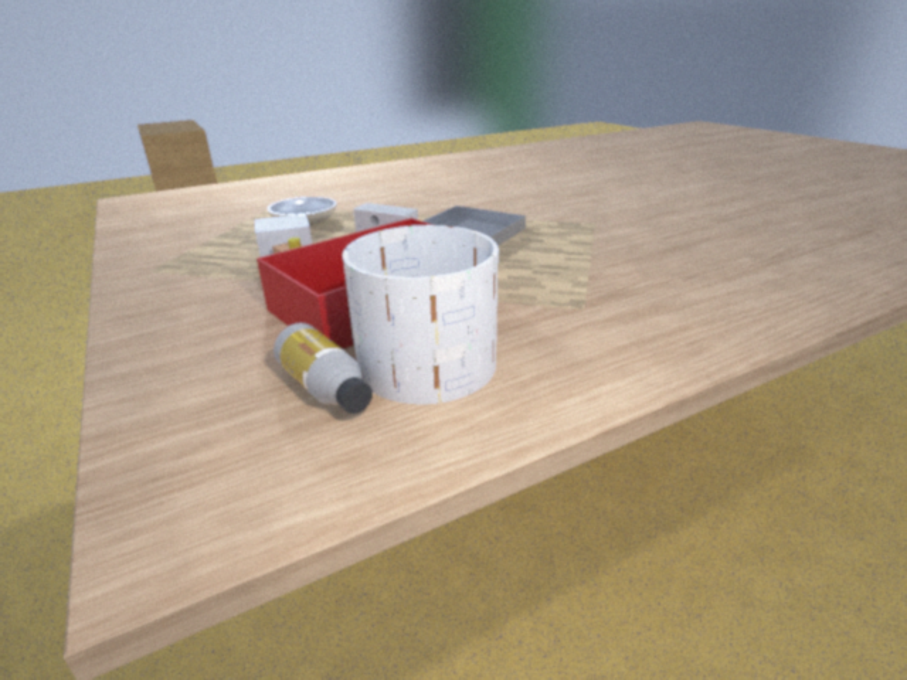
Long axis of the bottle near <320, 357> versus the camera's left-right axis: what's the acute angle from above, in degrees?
51°
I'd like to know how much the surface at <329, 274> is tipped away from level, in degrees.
90°
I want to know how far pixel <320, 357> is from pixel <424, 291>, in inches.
4.6 in
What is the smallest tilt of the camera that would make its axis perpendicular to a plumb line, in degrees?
29°
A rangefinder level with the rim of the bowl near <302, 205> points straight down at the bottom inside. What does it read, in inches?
1.2 in
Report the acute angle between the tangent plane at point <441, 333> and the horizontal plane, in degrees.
90°
